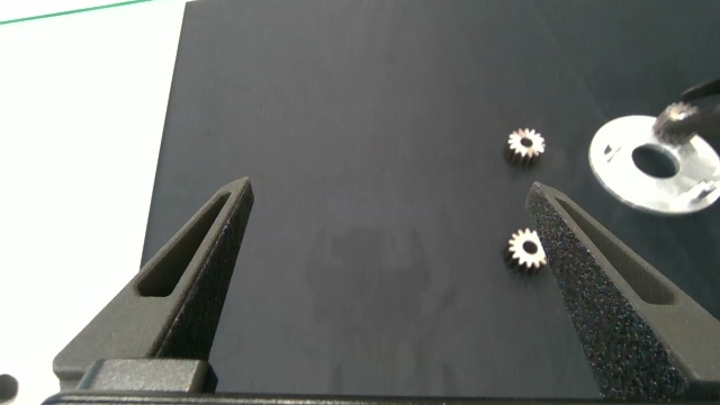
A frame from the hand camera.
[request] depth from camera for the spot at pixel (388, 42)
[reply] Its depth is about 58 cm.
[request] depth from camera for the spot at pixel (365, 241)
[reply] Estimated at 41 cm.
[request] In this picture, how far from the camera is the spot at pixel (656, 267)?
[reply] 37 cm from the camera.
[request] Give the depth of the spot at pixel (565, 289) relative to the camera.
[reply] Maybe 10 cm.
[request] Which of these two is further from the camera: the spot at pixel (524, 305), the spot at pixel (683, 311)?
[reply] The spot at pixel (524, 305), it's more distant.
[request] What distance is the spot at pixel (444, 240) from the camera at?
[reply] The depth is 41 cm.
